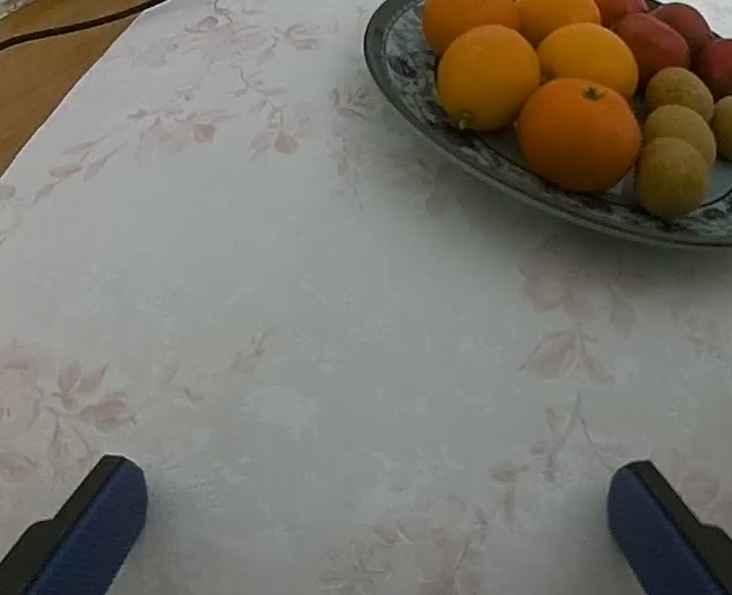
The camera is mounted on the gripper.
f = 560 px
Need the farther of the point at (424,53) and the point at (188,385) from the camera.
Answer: the point at (424,53)
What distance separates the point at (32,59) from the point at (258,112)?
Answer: 15.0 centimetres
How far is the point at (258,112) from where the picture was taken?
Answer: 18.5 centimetres
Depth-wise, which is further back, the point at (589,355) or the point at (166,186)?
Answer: the point at (166,186)
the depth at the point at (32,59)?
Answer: 22.6 centimetres
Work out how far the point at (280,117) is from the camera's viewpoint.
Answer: 18.2 centimetres
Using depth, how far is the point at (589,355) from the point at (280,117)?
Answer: 12.6 centimetres
